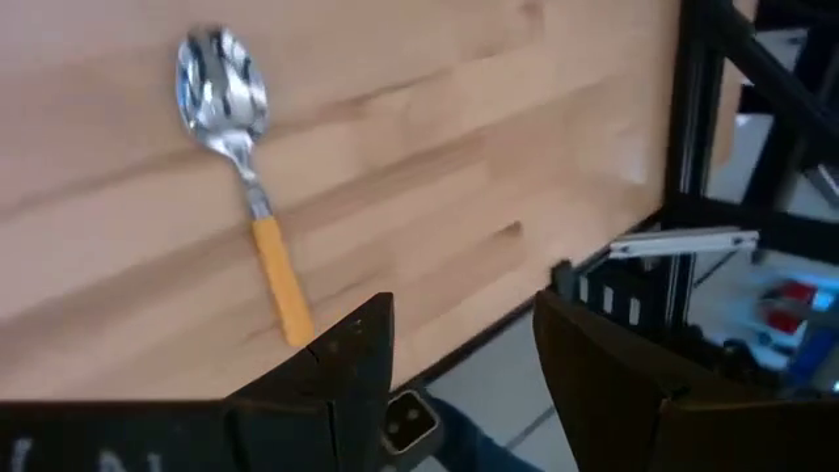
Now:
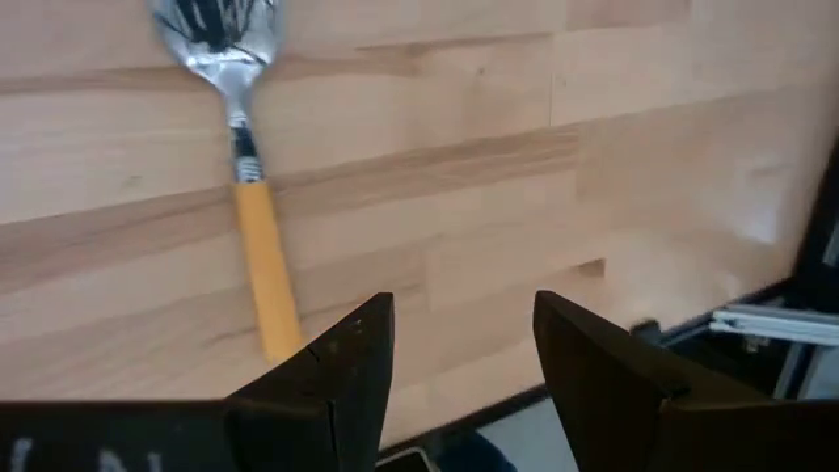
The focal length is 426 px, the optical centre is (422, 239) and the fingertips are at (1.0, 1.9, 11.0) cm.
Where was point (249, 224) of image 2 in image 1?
[265, 249]
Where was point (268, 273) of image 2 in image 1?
[283, 283]
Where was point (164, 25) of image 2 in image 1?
[186, 121]
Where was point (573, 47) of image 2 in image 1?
[469, 75]
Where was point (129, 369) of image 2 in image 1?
[188, 371]
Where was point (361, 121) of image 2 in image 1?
[329, 158]
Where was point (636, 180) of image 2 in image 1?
[532, 158]
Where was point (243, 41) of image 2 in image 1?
[240, 120]
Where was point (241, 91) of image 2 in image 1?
[245, 156]
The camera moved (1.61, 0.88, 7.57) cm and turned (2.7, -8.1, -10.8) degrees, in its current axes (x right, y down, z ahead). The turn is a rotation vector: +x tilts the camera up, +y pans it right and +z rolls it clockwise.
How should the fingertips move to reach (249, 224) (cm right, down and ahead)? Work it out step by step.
In image 1: (265, 249)
Lens distortion: small
With the camera's turn undone = (265, 249) rotated by (-2.7, 8.1, 10.8) degrees = (329, 245)
Parallax in x = 329 − 249 = 80 px
Pixels from centre = 329 − 422 = -93 px
Depth = (focal length × move right − pixels from centre × move ahead) / parallax = (426 × 1.61 − (-93) × 7.57) / 80 = (685.86 − (-704.01)) / 80 = 1389.87 / 80 = 17.4 cm
Right of the camera = (x − centre x) × depth / focal length = (249 − 422) × 17.4 / 426 = -7.1 cm
Down from the camera = (y − centre y) × depth / focal length = (224 − 239) × 17.4 / 426 = -0.6 cm
From the fingertips = (right, down, depth) − fingertips = (-7.1, -0.6, 17.4) − (1.0, 1.9, 11.0) = (-8.1, -2.5, 6.4) cm
Between the fingers? no
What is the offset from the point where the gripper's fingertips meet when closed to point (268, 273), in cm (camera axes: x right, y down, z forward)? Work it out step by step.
In image 1: (283, 283)
Lens distortion: small
With the camera's turn undone = (283, 283) rotated by (-2.7, 8.1, 10.8) degrees = (339, 281)
Parallax in x = 339 − 268 = 71 px
Pixels from centre = 339 − 422 = -83 px
Depth = (focal length × move right − pixels from centre × move ahead) / parallax = (426 × 1.61 − (-83) × 7.57) / 71 = (685.86 − (-628.31)) / 71 = 1314.17 / 71 = 18.5 cm
Right of the camera = (x − centre x) × depth / focal length = (268 − 422) × 18.5 / 426 = -6.7 cm
Down from the camera = (y − centre y) × depth / focal length = (273 − 239) × 18.5 / 426 = 1.5 cm
From the fingertips = (right, down, depth) − fingertips = (-6.7, 1.5, 18.5) − (1.0, 1.9, 11.0) = (-7.7, -0.4, 7.5) cm
Between the fingers? no
